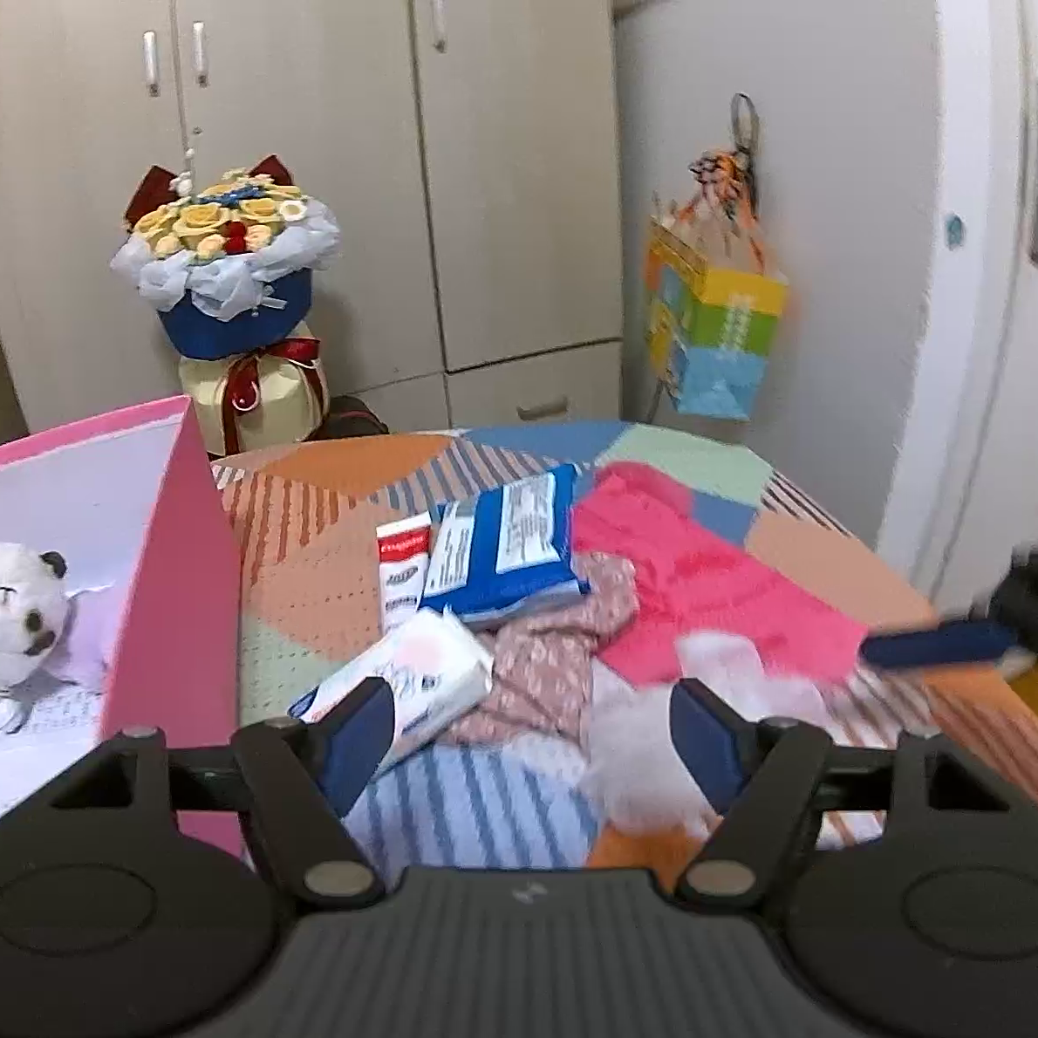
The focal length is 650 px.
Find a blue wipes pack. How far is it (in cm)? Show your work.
Position in the image: (511, 550)
Endpoints: (426, 575), (570, 532)
Span in pixels = √((570 − 426)² + (575 − 532)²) = 150 px
True span ≈ 7.3 cm
Depth = focal length × true span / span in pixels = 650 × 7.3 / 150 = 31.6 cm
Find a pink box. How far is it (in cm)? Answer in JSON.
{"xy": [171, 542], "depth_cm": 23.1}
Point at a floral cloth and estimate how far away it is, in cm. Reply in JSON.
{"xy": [546, 664], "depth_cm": 26.6}
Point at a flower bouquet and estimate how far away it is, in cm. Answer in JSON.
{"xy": [232, 262], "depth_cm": 61.0}
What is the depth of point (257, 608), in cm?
34.7
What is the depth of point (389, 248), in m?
0.933
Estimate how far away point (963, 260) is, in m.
0.518
